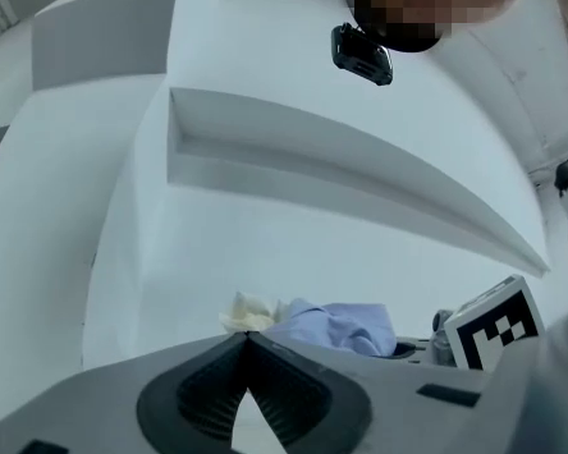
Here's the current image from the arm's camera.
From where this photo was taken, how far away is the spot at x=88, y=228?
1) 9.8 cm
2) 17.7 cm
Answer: 2)
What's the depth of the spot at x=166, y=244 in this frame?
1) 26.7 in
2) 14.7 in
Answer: 2)
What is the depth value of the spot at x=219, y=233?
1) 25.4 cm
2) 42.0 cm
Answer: 2)
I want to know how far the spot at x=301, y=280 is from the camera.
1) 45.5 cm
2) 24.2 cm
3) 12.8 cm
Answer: 1)
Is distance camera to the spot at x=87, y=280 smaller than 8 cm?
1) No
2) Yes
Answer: 1)
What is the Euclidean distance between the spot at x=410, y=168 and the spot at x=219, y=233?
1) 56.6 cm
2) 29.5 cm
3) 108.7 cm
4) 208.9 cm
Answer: 1)
